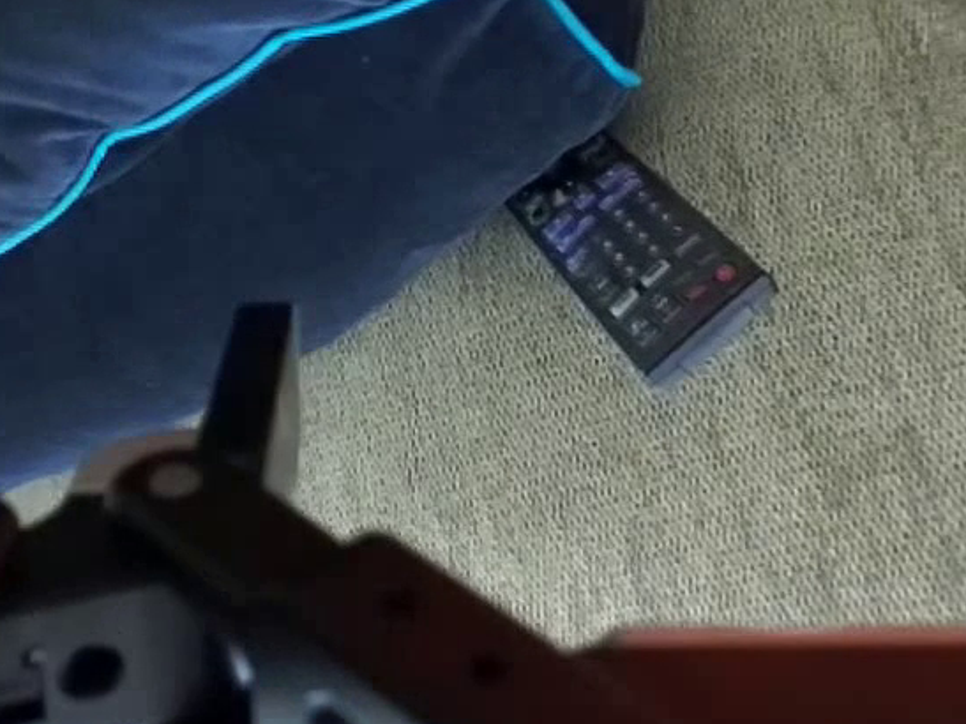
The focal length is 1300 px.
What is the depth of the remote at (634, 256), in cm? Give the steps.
Physical size ~ 4.9 cm
Edge pixels: (581, 301), (694, 208)
Size in the image = sqrt((694 - 581)**2 + (301 - 208)**2) = 146 px
Distance = focal length * physical size / size in the image = 1300 * 4.9 / 146 = 43.6 cm
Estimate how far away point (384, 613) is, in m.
0.090
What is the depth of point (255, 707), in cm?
9.8
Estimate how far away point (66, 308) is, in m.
0.473
